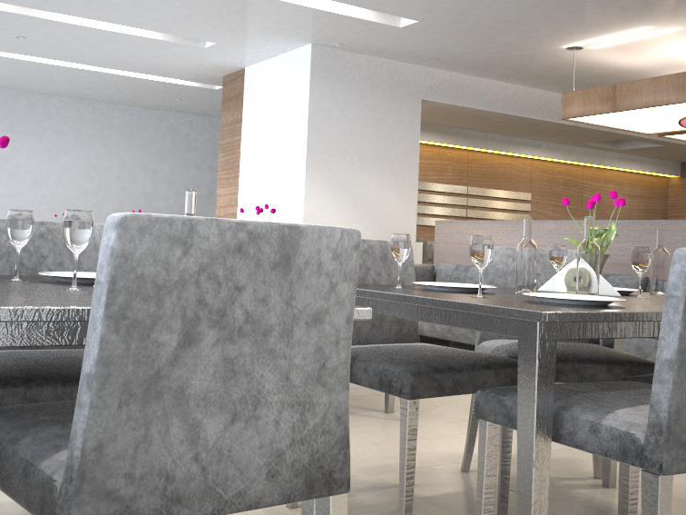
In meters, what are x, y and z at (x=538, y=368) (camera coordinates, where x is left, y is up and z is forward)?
(-0.36, -0.20, 1.51)

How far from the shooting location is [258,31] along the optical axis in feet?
21.5

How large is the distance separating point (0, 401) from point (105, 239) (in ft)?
2.41

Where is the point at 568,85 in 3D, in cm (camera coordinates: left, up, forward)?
(-231, 177, 827)

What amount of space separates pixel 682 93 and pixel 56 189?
7481mm

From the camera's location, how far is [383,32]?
6463 mm

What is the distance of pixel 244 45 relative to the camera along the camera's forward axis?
7078 mm

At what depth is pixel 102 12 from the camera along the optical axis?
6159 mm

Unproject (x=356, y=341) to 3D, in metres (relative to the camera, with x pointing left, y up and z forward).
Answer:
(-0.04, -0.24, 2.35)

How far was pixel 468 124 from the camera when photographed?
9.04 meters

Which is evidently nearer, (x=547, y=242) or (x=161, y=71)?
(x=547, y=242)

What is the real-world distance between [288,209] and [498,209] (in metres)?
3.72

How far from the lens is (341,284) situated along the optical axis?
113 cm

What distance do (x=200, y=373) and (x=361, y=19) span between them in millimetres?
5492

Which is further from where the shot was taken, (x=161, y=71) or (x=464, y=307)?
(x=161, y=71)

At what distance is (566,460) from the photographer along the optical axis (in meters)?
3.02

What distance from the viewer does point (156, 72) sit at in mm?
8355

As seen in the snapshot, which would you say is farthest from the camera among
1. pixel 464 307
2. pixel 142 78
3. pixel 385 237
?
pixel 142 78

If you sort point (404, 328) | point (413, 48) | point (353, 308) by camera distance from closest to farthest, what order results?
point (353, 308) < point (404, 328) < point (413, 48)

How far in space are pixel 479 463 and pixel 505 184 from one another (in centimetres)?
856

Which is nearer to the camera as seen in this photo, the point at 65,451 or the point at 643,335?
the point at 65,451

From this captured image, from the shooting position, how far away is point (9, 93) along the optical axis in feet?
32.0

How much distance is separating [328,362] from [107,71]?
318 inches
